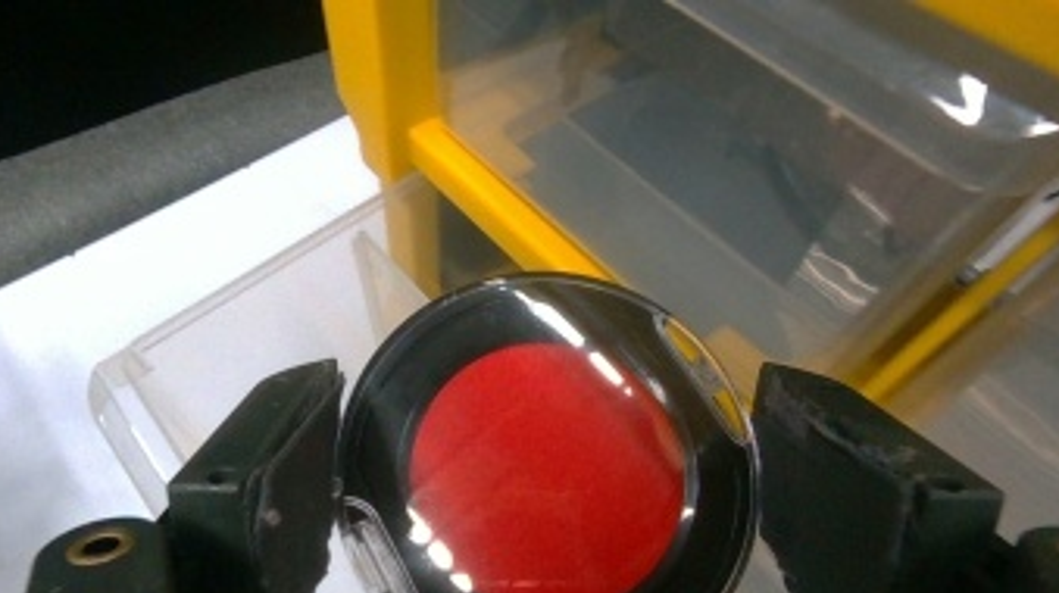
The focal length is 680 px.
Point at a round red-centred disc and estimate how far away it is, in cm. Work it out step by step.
Pixel: (548, 454)
Opposite edges: (410, 480), (682, 480)
Span in the image = 682 - 410 = 272 px
Physical span ~ 3.3 cm
Distance from the camera = focal length * physical span / span in the image = 680 * 3.3 / 272 = 8.2 cm
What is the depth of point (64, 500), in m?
0.345
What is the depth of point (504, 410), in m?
0.086
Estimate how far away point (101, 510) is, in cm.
34.3
